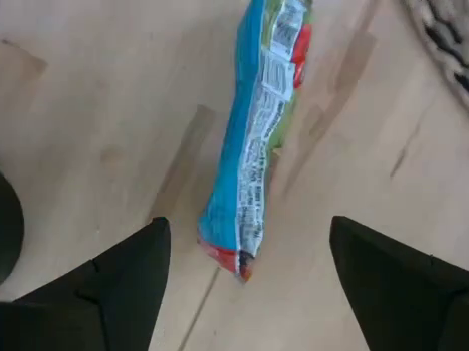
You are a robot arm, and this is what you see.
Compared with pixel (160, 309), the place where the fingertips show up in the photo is higher.
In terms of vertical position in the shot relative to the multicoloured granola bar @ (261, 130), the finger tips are further down.
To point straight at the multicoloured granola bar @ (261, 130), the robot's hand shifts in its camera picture up.
